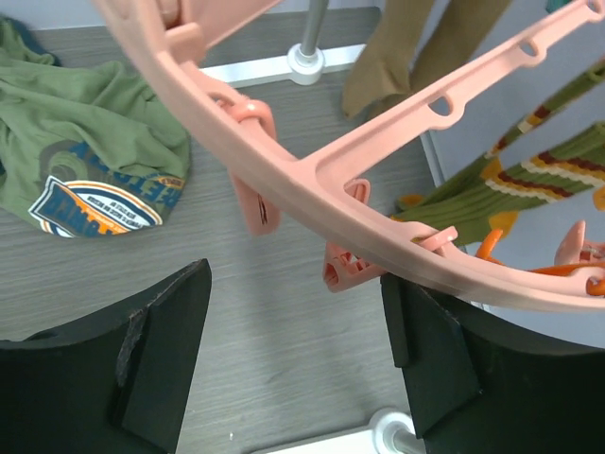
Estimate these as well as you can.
pixel x=515, y=284 further than 200 millimetres from cam
Reply YES or NO. Answer: NO.
Estimate the camera's range to pixel x=187, y=146. (Unit: millimetres) Answer: It's about 498 millimetres away.
Which is nearest the camera out of pixel x=547, y=222 and pixel x=16, y=33? Answer: Pixel x=547, y=222 is closest.
So which is further, pixel x=100, y=22 or pixel x=158, y=403? Answer: Pixel x=100, y=22 is deeper.
What's the depth of pixel x=535, y=265 in this frame? (Unit: millimetres) Answer: It's 451 millimetres away.
Tell me the distance between pixel x=515, y=284 and pixel x=16, y=33. (Unit: millimetres) Answer: approx 677 millimetres
